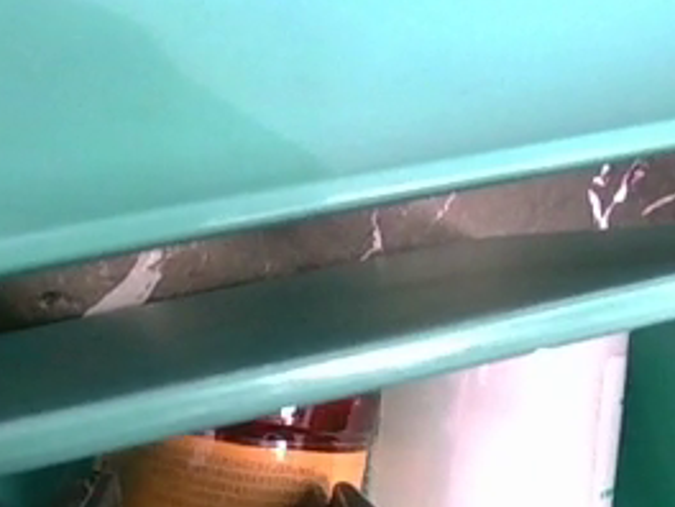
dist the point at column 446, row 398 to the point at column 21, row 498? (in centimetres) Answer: 7.7 cm
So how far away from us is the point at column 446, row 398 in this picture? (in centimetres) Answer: 15.8 cm
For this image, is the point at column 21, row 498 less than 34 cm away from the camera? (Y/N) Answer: Y
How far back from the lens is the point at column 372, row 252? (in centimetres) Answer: 19.5 cm
